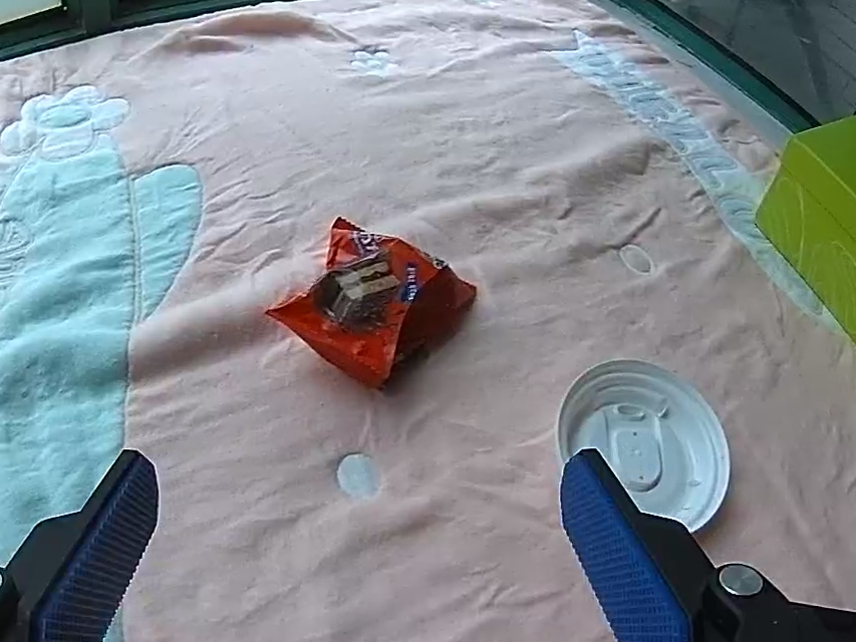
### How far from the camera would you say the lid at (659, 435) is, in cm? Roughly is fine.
Approximately 28cm.

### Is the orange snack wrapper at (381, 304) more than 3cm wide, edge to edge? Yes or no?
yes

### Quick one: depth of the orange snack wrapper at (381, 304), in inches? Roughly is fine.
Looks like 11in.

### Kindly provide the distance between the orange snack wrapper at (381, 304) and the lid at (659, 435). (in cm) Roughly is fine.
Looks like 16cm.

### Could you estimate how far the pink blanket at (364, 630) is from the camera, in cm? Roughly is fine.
The camera is 22cm from the pink blanket at (364, 630).

